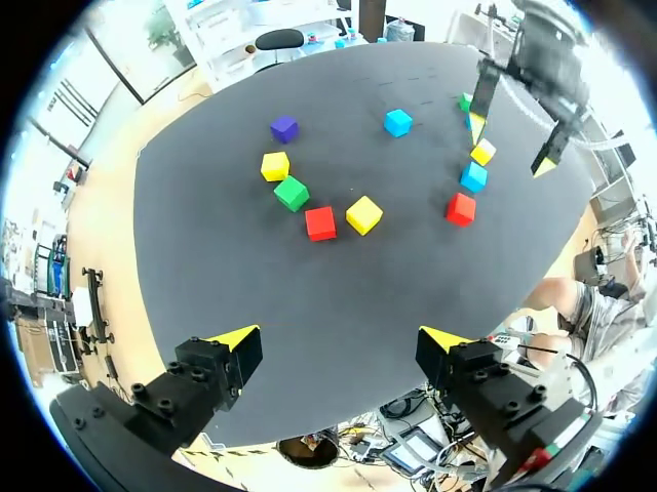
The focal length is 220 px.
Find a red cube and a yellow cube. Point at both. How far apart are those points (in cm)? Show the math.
Red cube: at (320, 222), depth ≈ 24.0 cm
Yellow cube: at (363, 214), depth ≈ 24.0 cm
Offset in the image plane ≈ 4.9 cm
Depth offset = 24.0 − 24.0 = 0.0 cm
Distance = √(offset in the image plane² + depth offset²) = √(4.9² + 0.0²) = 4.9 cm
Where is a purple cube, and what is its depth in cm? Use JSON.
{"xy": [283, 128], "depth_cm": 27.6}
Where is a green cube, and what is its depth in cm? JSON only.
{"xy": [291, 192], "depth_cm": 25.0}
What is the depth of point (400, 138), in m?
0.299
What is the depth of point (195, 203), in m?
0.288
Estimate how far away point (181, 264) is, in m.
0.266
